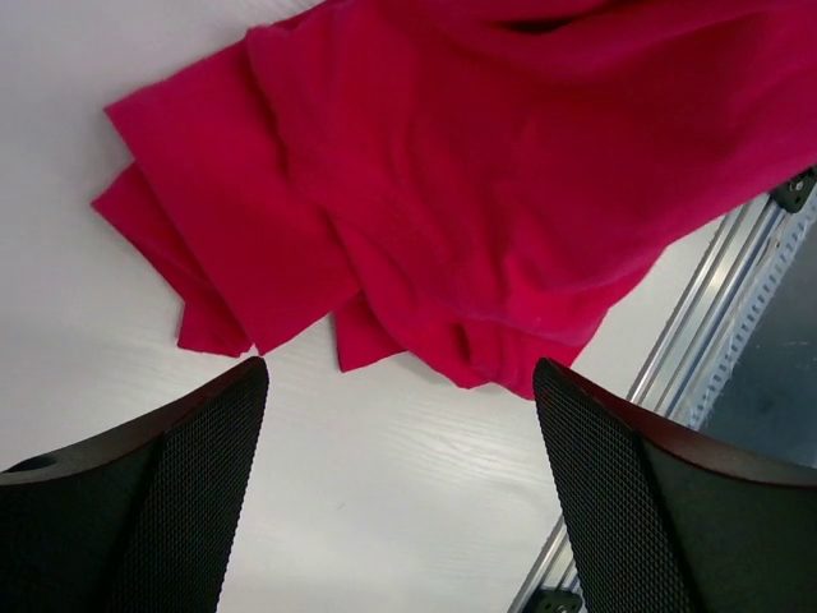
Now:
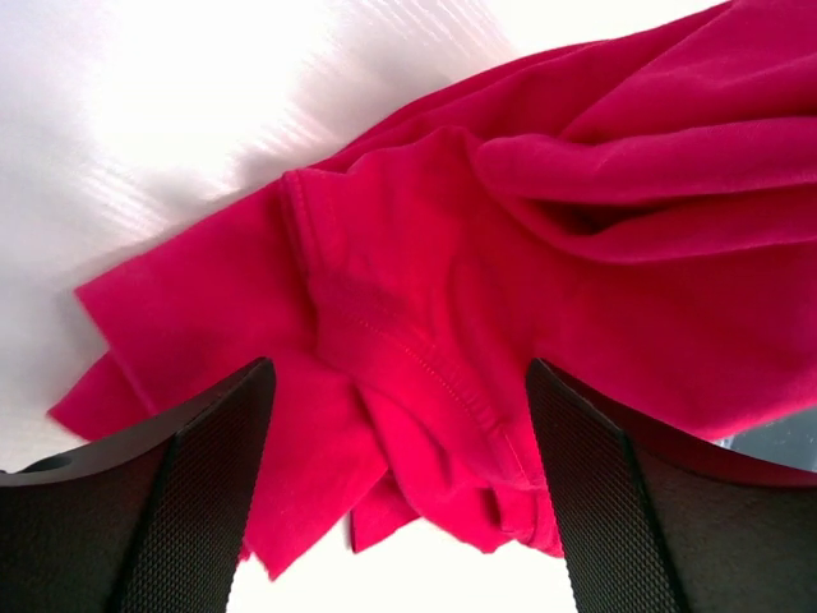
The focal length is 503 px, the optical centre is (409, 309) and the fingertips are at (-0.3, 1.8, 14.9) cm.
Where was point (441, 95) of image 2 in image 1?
out of view
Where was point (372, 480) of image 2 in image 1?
[346, 294]
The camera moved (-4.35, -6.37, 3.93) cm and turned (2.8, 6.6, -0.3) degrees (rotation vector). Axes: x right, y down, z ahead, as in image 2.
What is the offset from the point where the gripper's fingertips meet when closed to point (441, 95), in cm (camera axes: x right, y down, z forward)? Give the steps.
Match in image 1: out of view, so can't triangulate
Depth by eye ≈ 18.5 cm
Right of the camera = (x - centre x) × depth / focal length = (441 - 409) × 18.5 / 503 = 1.2 cm
Down from the camera = (y - centre y) × depth / focal length = (95 - 309) × 18.5 / 503 = -7.9 cm
Offset = (right, down, depth) - fingertips = (1.2, -7.9, 18.5) - (-0.3, 1.8, 14.9) = (1.5, -9.7, 3.6) cm
If I closed now, would that point be between the fingertips? no
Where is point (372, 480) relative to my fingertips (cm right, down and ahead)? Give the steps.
Match in image 1: (346, 294)
Lens distortion: small
Without the rotation = (346, 294) rotated by (-2.8, -6.6, 0.3) degrees = (286, 318)
Parallax in y = 318 - 480 = -162 px
Pixels from centre = 318 - 309 = 9 px
Depth = (focal length × move down - pixels from centre × move ahead) / parallax = (503 × (-6.37) - 9 × 3.93) / (-162) = (-3204.11 - 35.37) / (-162) = -3239.48 / (-162) = 20.0 cm
Right of the camera = (x - centre x) × depth / focal length = (372 - 409) × 20.0 / 503 = -1.5 cm
Down from the camera = (y - centre y) × depth / focal length = (480 - 309) × 20.0 / 503 = 6.8 cm
Offset = (right, down, depth) - fingertips = (-1.5, 6.8, 20.0) - (-0.3, 1.8, 14.9) = (-1.2, 5.0, 5.1) cm
If I closed now, would that point be between the fingertips? no
